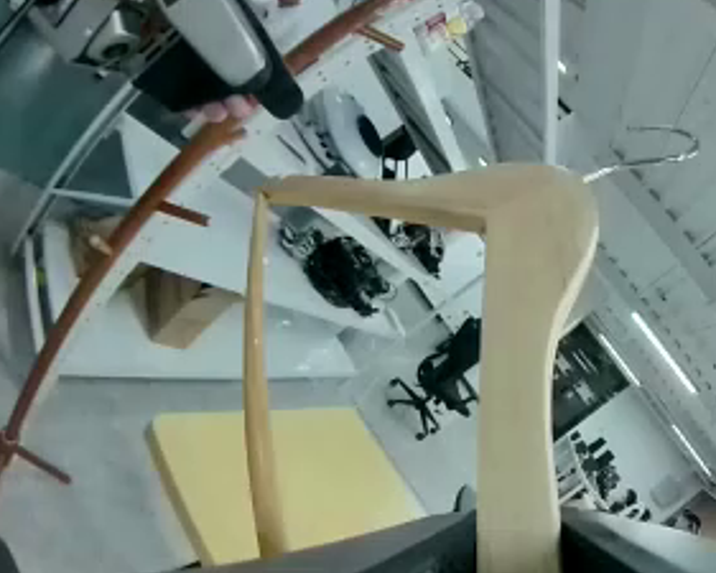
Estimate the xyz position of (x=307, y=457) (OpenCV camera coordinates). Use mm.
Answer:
(-131, 374, 862)

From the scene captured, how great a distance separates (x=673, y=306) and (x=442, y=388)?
2.908m

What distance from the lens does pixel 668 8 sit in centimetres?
133.7

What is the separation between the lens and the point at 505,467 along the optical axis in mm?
92

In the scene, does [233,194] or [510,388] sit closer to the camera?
[510,388]

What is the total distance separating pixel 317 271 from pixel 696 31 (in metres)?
2.311

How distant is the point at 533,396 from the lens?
0.099 m

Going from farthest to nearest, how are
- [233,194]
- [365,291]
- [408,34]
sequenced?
[365,291]
[233,194]
[408,34]

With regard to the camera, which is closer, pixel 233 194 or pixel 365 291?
pixel 233 194

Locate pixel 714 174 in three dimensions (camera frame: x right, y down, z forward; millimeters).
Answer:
(2189, -815, 1705)

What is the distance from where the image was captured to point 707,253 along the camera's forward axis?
87.94 inches

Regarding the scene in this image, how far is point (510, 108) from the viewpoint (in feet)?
5.478

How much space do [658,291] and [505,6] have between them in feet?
13.286

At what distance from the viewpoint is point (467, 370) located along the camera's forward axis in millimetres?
3388

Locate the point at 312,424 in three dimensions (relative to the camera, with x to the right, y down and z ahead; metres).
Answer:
(-0.124, 0.331, 0.960)

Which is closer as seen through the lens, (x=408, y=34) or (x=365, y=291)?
(x=408, y=34)

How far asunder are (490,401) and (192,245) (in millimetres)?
1374

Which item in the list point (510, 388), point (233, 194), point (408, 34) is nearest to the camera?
point (510, 388)

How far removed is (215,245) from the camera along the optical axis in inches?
56.91

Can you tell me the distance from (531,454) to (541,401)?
0.052 feet

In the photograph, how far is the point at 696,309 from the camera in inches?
112.17

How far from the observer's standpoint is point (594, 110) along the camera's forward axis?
2.763 m

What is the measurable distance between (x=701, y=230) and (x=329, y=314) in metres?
2.800
